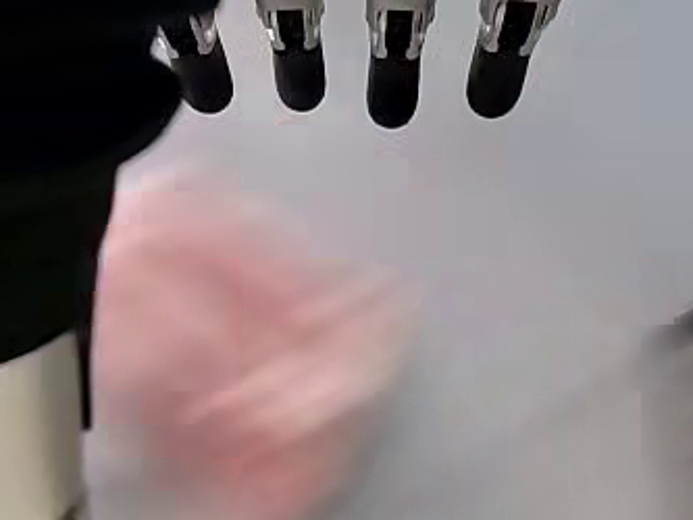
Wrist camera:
Is the spot at pixel (103, 385) less than 300 mm away from where the picture was taken? Format: JSON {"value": false}
Compute the norm of the vector from the spot at pixel (662, 209) to the spot at pixel (155, 192). In mm, please. Format: JSON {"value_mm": 849}
The spot at pixel (84, 373) or the spot at pixel (398, 44), which one's closer? Format: JSON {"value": "spot at pixel (84, 373)"}
